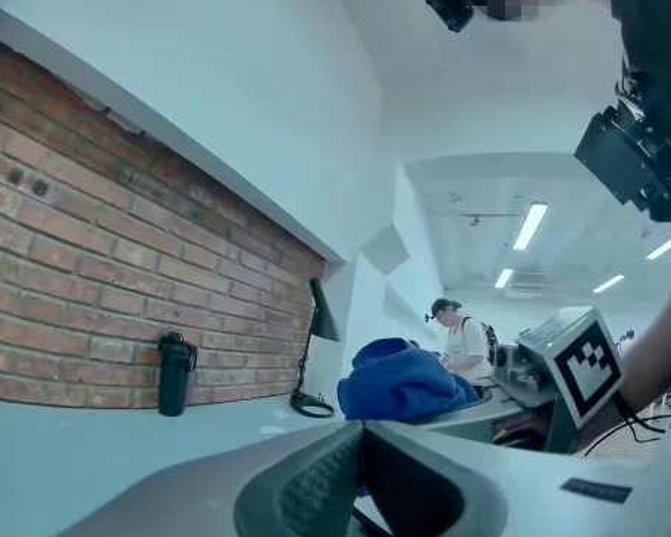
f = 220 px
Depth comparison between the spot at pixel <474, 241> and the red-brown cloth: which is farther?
I can't see the red-brown cloth here.
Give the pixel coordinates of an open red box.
I don't see an open red box.
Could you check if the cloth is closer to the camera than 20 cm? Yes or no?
Yes
